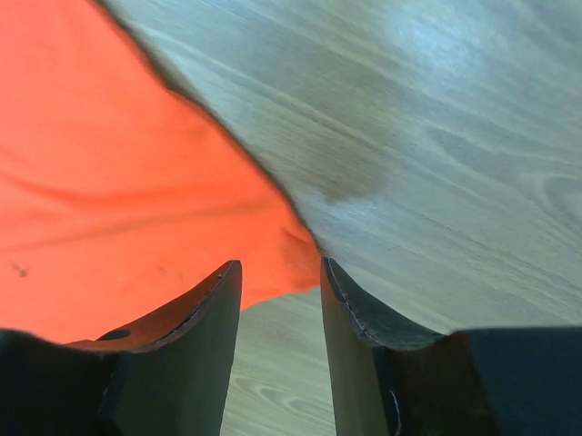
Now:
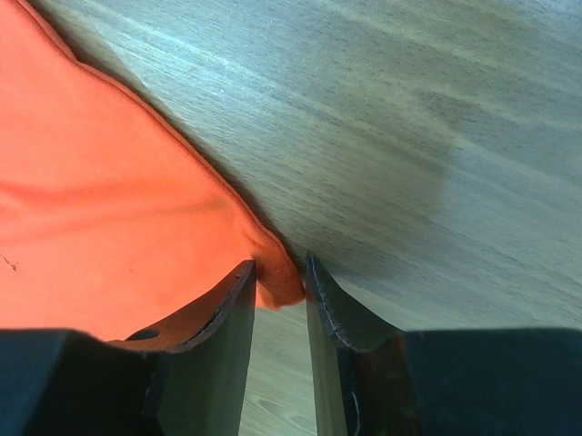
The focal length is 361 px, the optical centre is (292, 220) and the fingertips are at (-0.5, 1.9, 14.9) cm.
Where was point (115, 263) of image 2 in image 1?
[145, 263]
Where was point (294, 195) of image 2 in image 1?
[326, 199]
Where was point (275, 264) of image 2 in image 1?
[303, 255]
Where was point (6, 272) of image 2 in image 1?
[12, 277]
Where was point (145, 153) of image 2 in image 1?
[206, 164]
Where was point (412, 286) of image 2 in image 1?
[409, 269]
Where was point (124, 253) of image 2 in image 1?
[158, 252]
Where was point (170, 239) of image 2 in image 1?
[210, 237]
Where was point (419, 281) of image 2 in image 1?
[415, 264]
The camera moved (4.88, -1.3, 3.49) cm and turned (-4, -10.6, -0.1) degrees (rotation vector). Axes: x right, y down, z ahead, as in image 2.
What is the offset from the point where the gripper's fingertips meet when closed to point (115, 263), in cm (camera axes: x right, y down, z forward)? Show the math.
Match in image 1: (145, 263)
Lens distortion: small
With the camera's turn undone = (145, 263) rotated by (4, 10.6, 0.1) degrees = (219, 236)
Disparity in x = 219 - 115 = 104 px
Pixels from centre = 219 - 292 = -73 px
Depth = (focal length * move right - pixels from centre * move ahead) / disparity = (361 * 4.88 - (-73) * 3.49) / 104 = (1761.68 - (-254.77)) / 104 = 2016.45 / 104 = 19.4 cm
Right of the camera = (x - centre x) * depth / focal length = (115 - 292) * 19.4 / 361 = -9.5 cm
Down from the camera = (y - centre y) * depth / focal length = (263 - 220) * 19.4 / 361 = 2.3 cm
Offset = (right, down, depth) - fingertips = (-9.5, 2.3, 19.4) - (-0.5, 1.9, 14.9) = (-9.0, 0.4, 4.5) cm
Would the fingertips close on that exact spot? no
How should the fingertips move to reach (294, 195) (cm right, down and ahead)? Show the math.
Match in image 1: (326, 199)
Lens distortion: small
With the camera's turn undone = (326, 199) rotated by (4, 10.6, 0.1) degrees = (396, 172)
Disparity in x = 396 - 294 = 102 px
Pixels from centre = 396 - 292 = 104 px
Depth = (focal length * move right - pixels from centre * move ahead) / disparity = (361 * 4.88 - 104 * 3.49) / 102 = (1761.68 - 362.96) / 102 = 1398.72 / 102 = 13.7 cm
Right of the camera = (x - centre x) * depth / focal length = (294 - 292) * 13.7 / 361 = 0.1 cm
Down from the camera = (y - centre y) * depth / focal length = (195 - 220) * 13.7 / 361 = -0.9 cm
Offset = (right, down, depth) - fingertips = (0.1, -0.9, 13.7) - (-0.5, 1.9, 14.9) = (0.6, -2.8, -1.2) cm
Would the fingertips close on that exact spot? no
